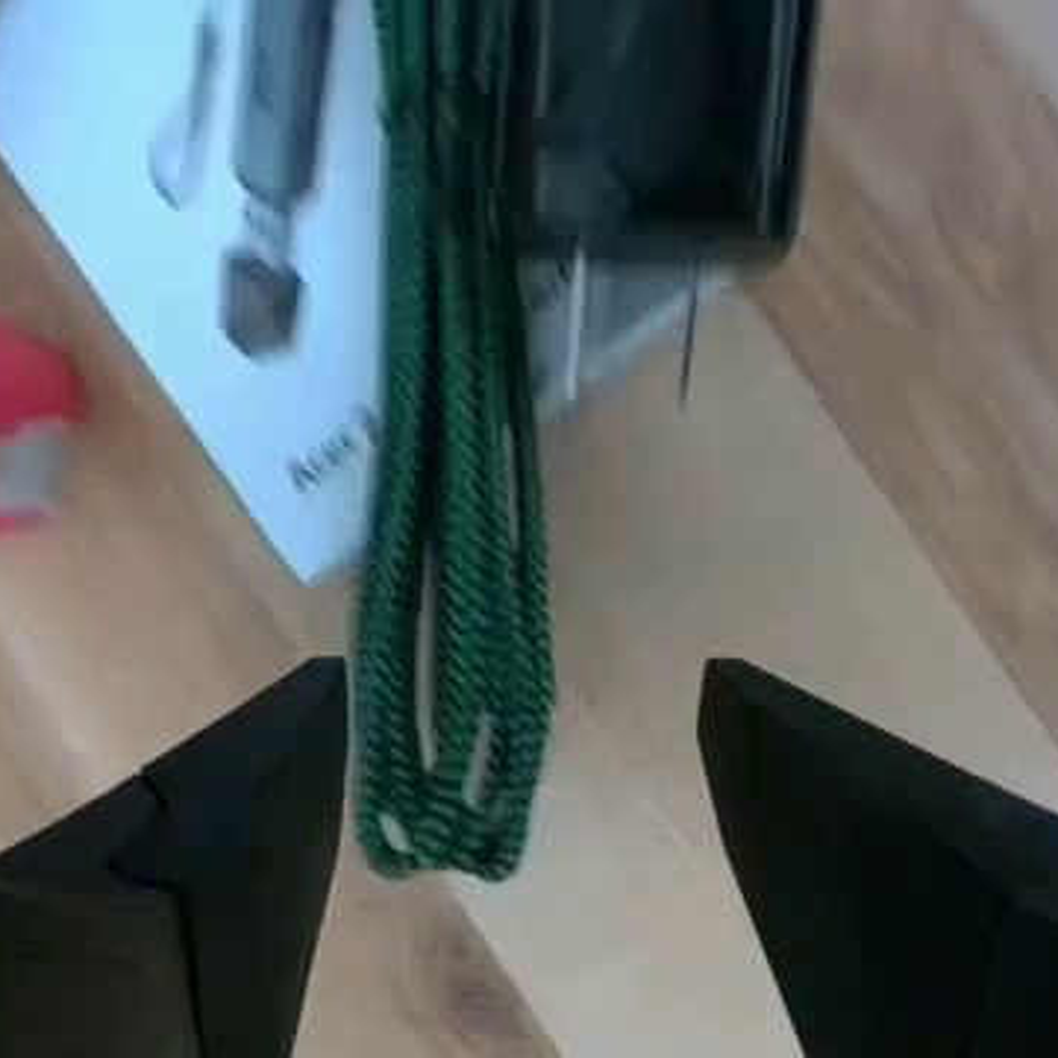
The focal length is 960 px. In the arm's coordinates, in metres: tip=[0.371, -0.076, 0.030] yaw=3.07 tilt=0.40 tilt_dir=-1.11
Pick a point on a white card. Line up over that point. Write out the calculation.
White card: pixel (133, 239)
Where the gripper would land: (546, 684)
Offset right in the picture ≈ -0.059 m
Offset up in the picture ≈ 0.062 m
Picture right, in the arm's axes = (cos(yaw), sin(yaw)) = (cos(3.07), sin(3.07)) = (-0.997, 0.072)
Picture up, in the arm's axes = (-sin(yaw), cos(yaw)) = (-0.072, -0.997)
Move = offset right × picture right + offset up × picture up = -0.059 × (-0.997, 0.072) + 0.062 × (-0.072, -0.997) = (0.054, -0.066) m
Target = tip + move = (0.371, -0.076) + (0.054, -0.066) = (0.425, -0.142) m
Length of the move = √(0.054² + (-0.066)²) = 0.085 m
Already lined up (within 0.02 m)? 0.085 ≥ 0.02, so no
